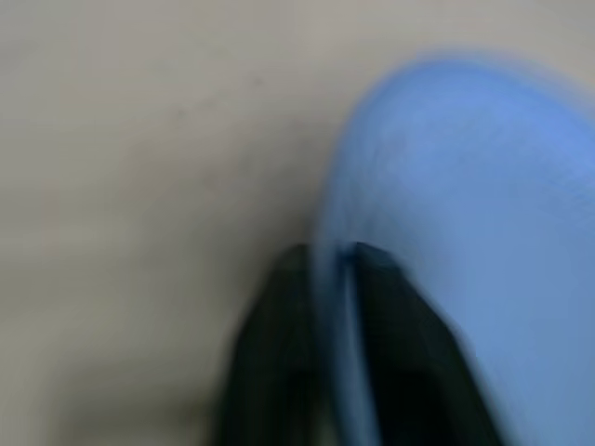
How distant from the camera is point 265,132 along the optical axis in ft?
0.407

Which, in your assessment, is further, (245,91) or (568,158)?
(568,158)

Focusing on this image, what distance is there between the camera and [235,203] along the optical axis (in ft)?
0.366

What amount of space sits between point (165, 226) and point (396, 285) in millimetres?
64

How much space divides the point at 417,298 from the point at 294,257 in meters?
0.027

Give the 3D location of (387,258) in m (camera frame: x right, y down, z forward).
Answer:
(0.021, 0.008, 0.087)

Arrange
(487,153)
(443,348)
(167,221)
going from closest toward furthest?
(443,348) < (167,221) < (487,153)

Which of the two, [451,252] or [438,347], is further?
[451,252]

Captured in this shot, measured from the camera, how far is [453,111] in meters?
0.144

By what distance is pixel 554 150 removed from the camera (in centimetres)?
16.6

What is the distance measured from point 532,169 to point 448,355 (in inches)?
5.24

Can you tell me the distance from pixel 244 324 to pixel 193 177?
5.5cm

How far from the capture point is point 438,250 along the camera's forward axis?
0.124m

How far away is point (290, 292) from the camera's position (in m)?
0.071

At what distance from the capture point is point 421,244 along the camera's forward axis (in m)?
0.121

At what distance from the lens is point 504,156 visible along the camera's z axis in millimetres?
155

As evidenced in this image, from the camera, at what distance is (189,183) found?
109 mm

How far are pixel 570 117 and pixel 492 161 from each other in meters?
0.058

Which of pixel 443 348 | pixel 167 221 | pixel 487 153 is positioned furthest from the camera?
pixel 487 153

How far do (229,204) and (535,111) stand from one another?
0.144 metres

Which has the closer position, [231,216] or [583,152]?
[231,216]

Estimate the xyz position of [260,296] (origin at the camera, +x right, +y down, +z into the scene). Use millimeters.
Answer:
(-7, 15, 73)

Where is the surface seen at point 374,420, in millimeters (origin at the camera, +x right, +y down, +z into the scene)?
(14, 37, 68)
